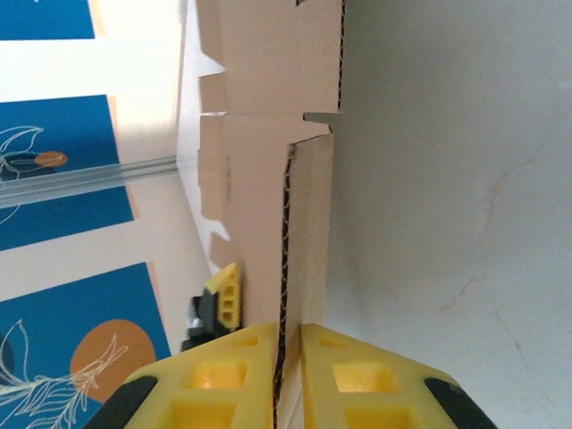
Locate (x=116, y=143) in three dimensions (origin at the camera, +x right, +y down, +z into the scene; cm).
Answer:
(-37.6, -16.0, 78.4)

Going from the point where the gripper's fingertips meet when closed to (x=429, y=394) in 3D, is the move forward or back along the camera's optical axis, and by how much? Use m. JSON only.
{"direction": "back", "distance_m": 0.035}

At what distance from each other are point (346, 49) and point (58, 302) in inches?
31.05

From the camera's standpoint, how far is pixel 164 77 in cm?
65.4

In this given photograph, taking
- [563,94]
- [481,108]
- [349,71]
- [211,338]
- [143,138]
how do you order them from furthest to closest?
1. [143,138]
2. [211,338]
3. [349,71]
4. [481,108]
5. [563,94]

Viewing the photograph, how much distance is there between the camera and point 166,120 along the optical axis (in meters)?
0.771

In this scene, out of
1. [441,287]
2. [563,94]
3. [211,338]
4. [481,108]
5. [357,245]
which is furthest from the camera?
[211,338]

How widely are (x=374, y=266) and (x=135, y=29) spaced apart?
20.94 inches

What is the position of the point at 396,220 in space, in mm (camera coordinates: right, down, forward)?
(70, 4, 218)

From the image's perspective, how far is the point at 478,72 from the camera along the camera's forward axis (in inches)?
5.93

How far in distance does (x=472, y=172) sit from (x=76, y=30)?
585 millimetres

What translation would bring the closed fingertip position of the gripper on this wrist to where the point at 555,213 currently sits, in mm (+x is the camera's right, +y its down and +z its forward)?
(105, -34, 43)

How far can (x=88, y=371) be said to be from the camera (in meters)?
0.707

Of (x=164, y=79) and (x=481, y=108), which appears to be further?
(x=164, y=79)

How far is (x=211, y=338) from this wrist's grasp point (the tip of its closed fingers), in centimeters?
26.8

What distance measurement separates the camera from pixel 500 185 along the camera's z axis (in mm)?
154

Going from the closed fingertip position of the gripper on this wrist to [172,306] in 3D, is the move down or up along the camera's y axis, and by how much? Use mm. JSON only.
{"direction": "down", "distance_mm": 176}

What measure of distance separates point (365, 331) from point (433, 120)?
175mm

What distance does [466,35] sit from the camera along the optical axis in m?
0.151

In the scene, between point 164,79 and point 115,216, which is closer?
point 164,79

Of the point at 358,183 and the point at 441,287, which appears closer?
the point at 441,287

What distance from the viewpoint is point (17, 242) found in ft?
2.493

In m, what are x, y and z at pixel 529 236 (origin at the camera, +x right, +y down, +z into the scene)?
(0.104, 0.009, 0.148)

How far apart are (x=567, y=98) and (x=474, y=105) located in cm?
3.6

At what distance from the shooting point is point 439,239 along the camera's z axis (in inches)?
7.53

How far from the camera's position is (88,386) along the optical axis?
69.7 centimetres

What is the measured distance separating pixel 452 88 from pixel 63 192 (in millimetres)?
893
